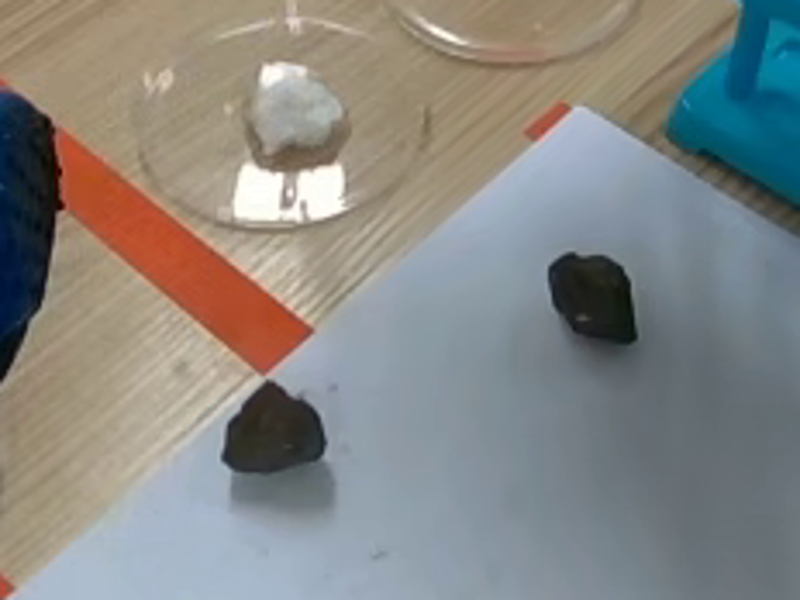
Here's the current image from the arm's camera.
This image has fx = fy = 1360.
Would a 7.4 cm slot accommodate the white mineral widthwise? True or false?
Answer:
True.
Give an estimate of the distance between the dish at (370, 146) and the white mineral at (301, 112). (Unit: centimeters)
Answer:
2.4
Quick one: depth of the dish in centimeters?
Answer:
42.5
